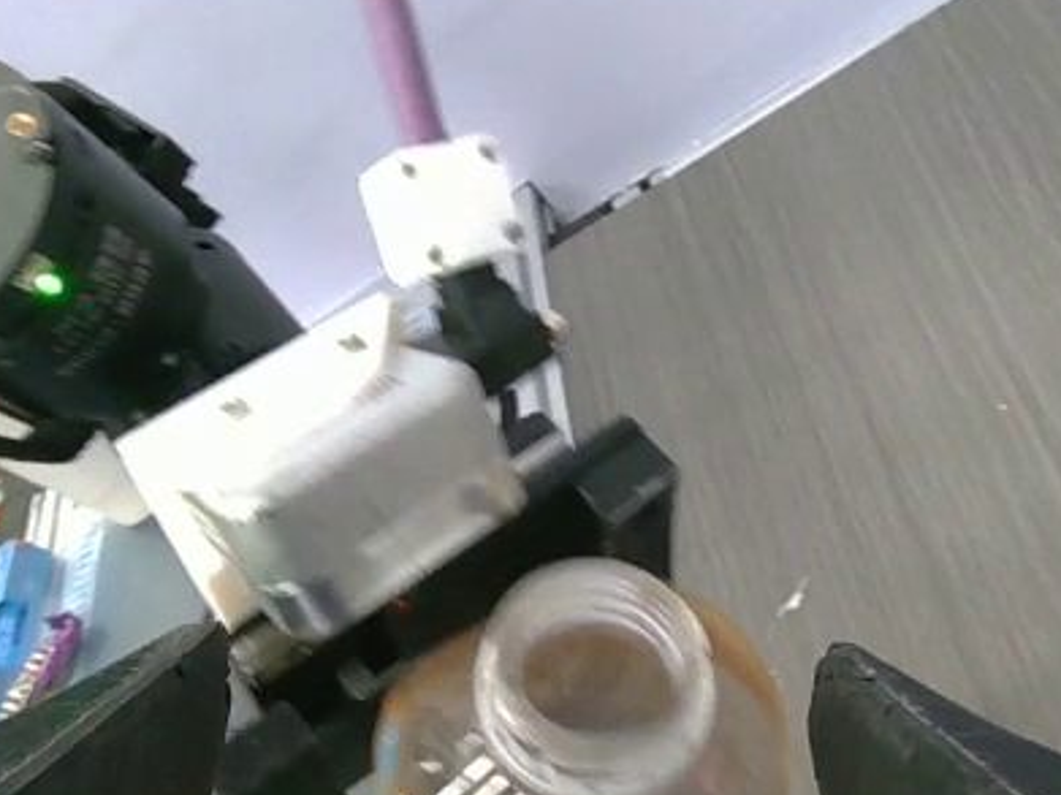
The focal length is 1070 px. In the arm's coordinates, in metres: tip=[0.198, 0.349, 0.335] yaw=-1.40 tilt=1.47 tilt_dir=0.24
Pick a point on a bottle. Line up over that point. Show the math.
Bottle: at (587, 755)
Going straight down, the gripper lands at: (549, 677)
Gap right in the image ~ 0.006 m
Gap up in the image ~ -0.013 m
Image right, in the arm's axes = (cos(yaw), sin(yaw)) = (cos(-1.40), sin(-1.40)) = (0.170, -0.985)
Image up, in the arm's axes = (-sin(yaw), cos(yaw)) = (0.985, 0.170)
Move = gap right * image right + gap up * image up = 0.006 * (0.170, -0.985) + (-0.013) * (0.985, 0.170) = (-0.012, -0.008) m
Target = tip + move = (0.198, 0.349) + (-0.012, -0.008) = (0.186, 0.341) m
Distance to move = sqrt((-0.012)**2 + (-0.008)**2) = 0.014 m
Lined up already (within 0.02 m)? 0.014 < 0.02, so yes
